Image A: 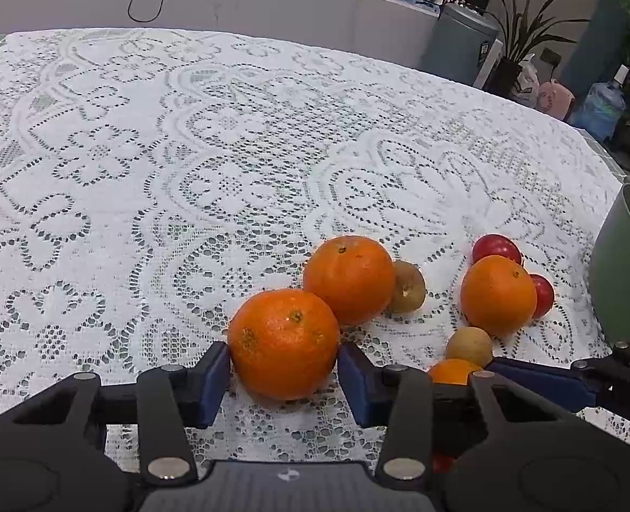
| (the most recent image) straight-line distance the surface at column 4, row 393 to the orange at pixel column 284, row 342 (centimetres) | 12.6 |
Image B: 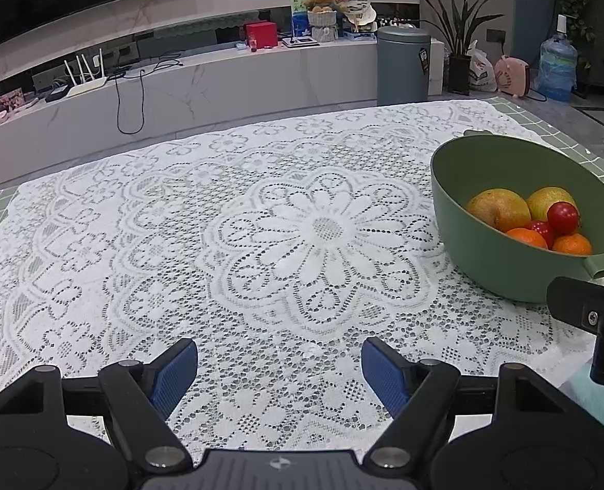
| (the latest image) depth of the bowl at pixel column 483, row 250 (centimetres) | 26.8 |
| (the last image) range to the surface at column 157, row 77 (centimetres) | 152.3 |
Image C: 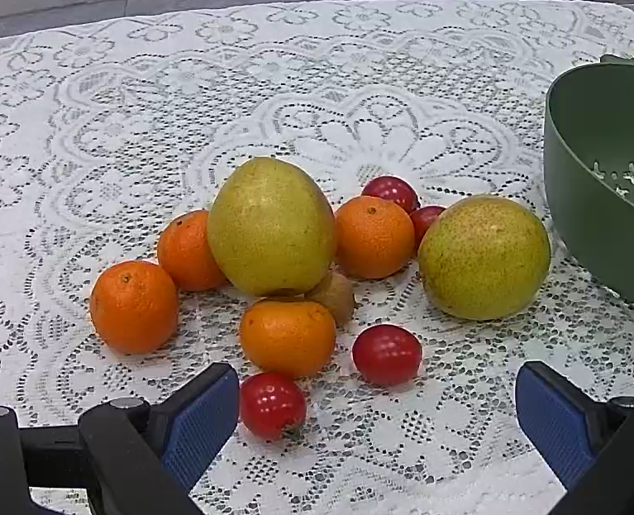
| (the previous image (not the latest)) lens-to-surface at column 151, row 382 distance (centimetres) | 9.7 |
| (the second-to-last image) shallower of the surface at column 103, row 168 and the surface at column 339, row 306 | surface at column 339, row 306 |
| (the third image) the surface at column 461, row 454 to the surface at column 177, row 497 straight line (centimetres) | 22.0 |
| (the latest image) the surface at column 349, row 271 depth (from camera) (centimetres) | 33.8 |
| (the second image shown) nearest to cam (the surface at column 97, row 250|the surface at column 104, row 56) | surface at column 97, row 250 |
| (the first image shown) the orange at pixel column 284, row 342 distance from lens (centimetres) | 13.9 |
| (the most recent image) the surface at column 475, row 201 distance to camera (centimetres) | 30.7 |
